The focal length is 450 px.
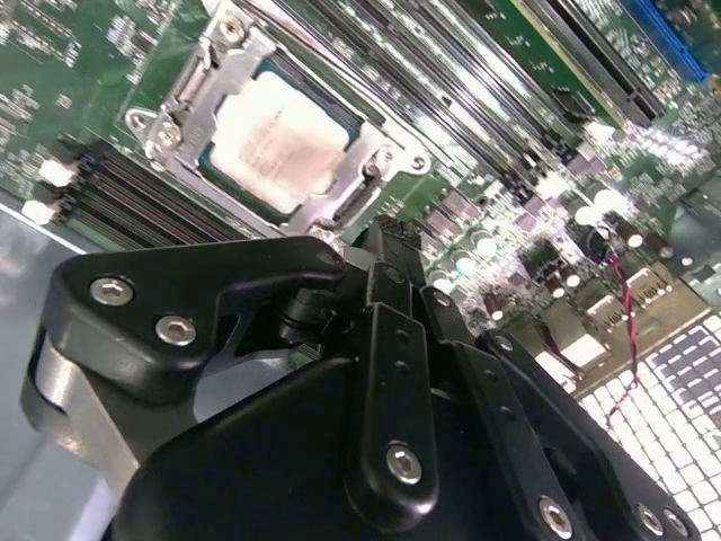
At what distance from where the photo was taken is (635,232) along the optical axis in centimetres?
18.4

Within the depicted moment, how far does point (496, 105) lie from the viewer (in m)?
0.164

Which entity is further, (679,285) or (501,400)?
(679,285)

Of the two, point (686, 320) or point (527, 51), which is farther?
point (686, 320)

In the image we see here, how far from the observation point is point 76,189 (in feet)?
0.570

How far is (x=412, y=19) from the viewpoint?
0.149 metres

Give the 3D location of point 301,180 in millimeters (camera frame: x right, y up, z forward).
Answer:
(-22, 34, 174)

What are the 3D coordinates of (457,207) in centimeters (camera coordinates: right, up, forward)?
(4.0, 2.4, 17.9)

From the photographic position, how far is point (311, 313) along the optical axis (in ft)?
0.351

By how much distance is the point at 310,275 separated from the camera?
102 millimetres

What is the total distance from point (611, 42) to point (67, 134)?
0.204 metres

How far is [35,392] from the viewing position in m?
0.075

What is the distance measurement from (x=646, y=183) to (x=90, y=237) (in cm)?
23.6

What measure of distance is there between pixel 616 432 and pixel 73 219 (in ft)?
0.782

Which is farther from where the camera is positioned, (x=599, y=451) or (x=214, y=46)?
(x=214, y=46)

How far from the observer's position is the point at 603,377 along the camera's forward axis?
19.0 cm

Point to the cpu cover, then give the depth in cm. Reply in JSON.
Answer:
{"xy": [183, 89], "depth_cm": 15.9}

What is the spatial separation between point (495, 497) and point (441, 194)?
0.431 ft
